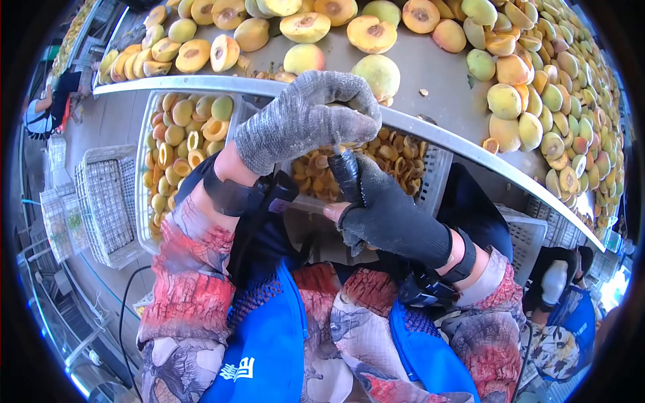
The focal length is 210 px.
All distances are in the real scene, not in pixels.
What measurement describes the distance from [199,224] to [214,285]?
71mm

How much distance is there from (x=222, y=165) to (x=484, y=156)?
302 mm

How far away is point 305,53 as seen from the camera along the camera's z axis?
221mm

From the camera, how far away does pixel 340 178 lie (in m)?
0.185

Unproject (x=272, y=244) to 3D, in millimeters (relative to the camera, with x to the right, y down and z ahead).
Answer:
(-85, 82, 317)

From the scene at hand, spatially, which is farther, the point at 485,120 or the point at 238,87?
the point at 485,120

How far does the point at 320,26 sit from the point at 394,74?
0.376ft

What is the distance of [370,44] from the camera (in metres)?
0.205

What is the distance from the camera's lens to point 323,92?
139mm

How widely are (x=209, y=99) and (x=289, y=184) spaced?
354 millimetres

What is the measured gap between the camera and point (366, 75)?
21.9cm

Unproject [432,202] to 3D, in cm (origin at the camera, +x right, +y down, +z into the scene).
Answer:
(23.6, 1.9, 41.7)

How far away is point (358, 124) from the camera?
0.136 m

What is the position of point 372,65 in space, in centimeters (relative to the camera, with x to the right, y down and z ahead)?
(5.7, -15.5, 21.2)

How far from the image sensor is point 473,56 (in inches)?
8.08

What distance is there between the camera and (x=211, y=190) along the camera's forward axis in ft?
0.551

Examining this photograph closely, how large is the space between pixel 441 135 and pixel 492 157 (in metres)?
0.091

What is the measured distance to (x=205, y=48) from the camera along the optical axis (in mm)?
227

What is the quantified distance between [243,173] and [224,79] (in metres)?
0.151
